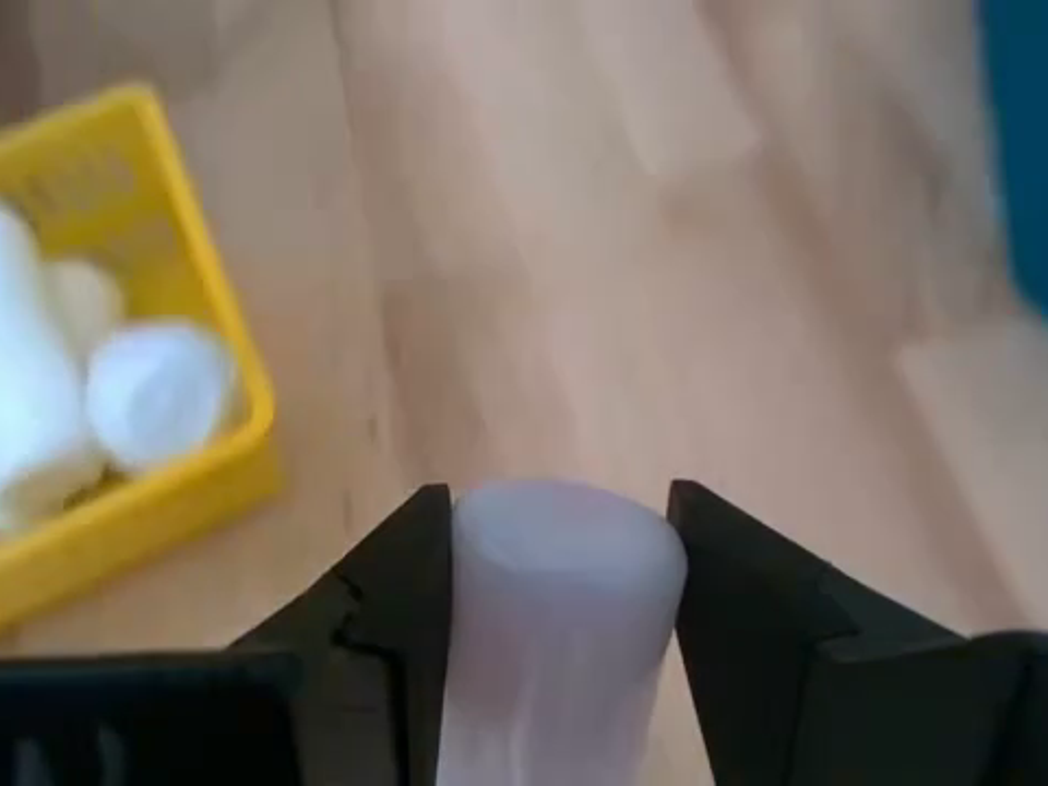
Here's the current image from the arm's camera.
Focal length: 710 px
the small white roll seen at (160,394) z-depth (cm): 15
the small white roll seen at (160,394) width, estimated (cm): 3
